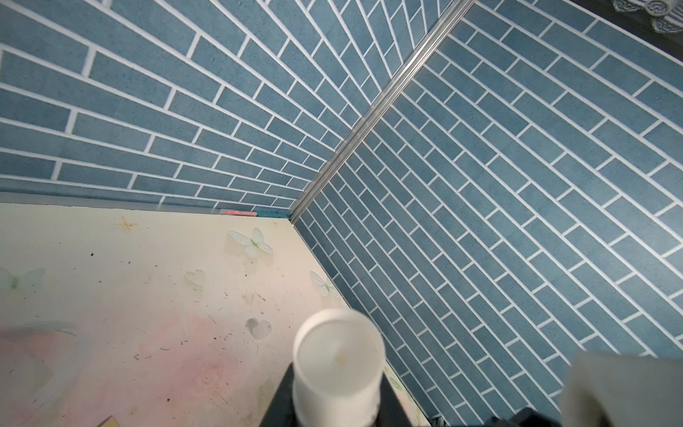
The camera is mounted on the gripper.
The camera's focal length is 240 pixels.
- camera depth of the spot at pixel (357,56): 53 cm
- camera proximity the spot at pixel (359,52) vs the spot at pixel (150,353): the spot at pixel (150,353)
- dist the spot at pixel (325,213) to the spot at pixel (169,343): 56 cm
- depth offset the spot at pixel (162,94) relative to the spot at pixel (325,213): -46 cm
